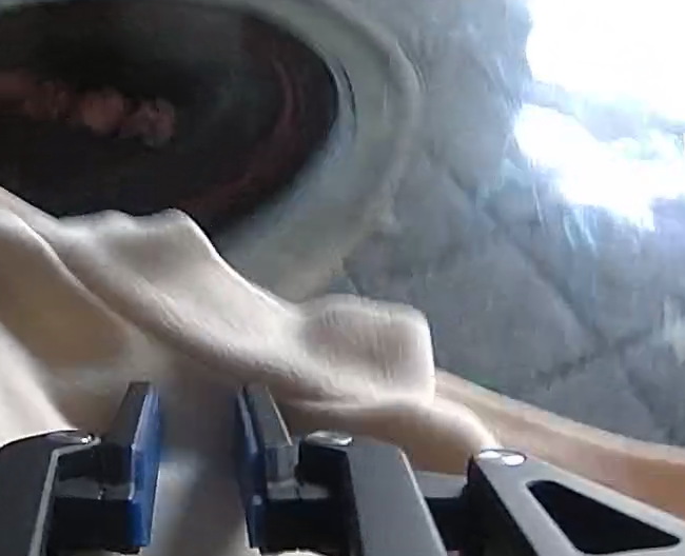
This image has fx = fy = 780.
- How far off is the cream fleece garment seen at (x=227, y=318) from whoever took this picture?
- 17.1cm, roughly.
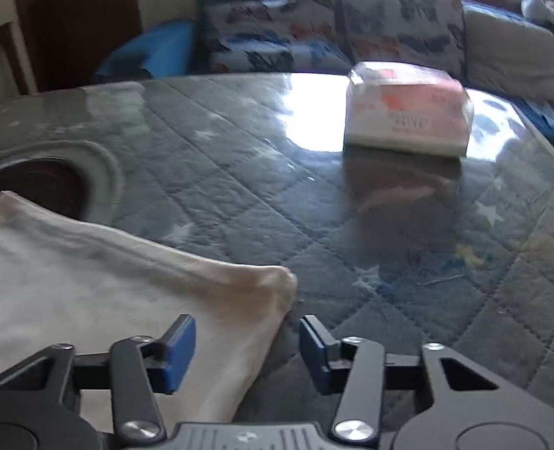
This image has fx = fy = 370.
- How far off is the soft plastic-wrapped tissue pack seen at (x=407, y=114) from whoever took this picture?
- 30.0cm, roughly.
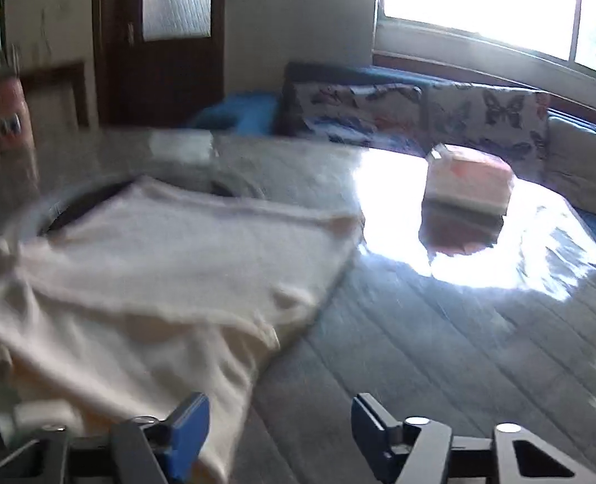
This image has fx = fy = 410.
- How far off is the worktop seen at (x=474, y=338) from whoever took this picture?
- 29.0cm, roughly.
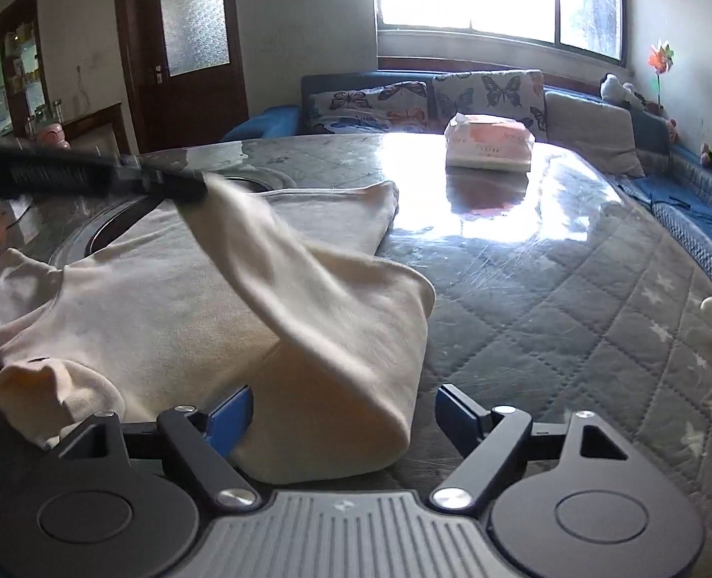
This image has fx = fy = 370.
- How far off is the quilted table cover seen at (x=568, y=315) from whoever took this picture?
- 22.3cm, roughly.
